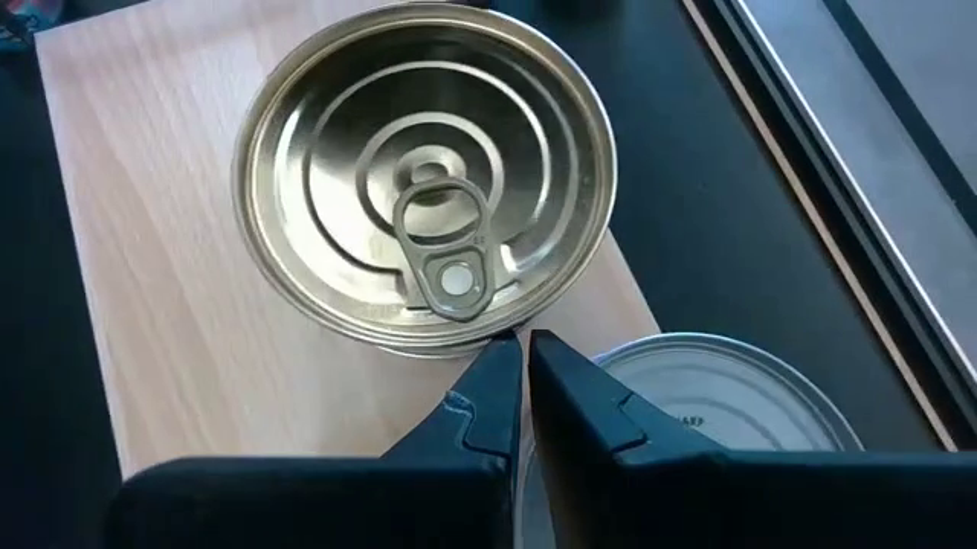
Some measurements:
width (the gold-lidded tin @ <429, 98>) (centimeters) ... 8.9
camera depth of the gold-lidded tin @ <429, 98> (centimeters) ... 12.7
